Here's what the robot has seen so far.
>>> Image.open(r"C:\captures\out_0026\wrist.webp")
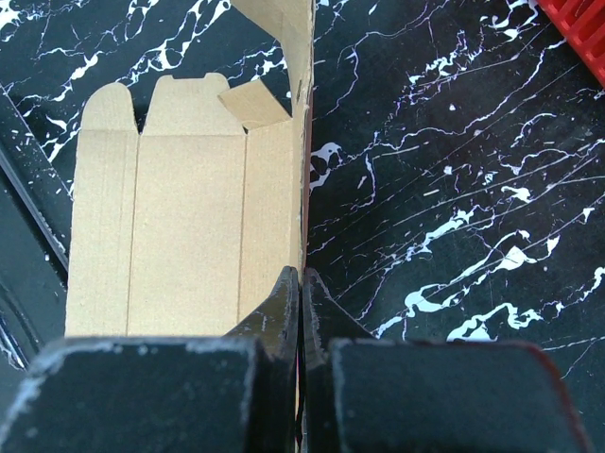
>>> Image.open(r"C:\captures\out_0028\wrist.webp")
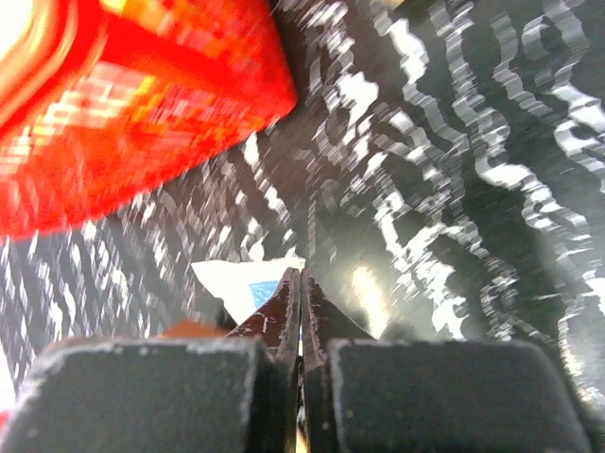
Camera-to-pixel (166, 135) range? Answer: 291 millimetres.
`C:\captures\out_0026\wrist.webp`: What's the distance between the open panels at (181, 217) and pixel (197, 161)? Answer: 46 millimetres.
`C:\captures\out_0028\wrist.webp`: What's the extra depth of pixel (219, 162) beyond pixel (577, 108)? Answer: 160 millimetres.
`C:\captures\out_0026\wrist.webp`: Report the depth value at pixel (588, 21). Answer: 239 millimetres.
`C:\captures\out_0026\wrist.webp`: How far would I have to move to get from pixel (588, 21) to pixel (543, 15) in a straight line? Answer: 49 millimetres.
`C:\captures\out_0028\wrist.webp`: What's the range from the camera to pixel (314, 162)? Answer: 354 millimetres.
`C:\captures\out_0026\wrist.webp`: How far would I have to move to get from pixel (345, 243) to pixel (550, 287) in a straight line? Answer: 151 millimetres.
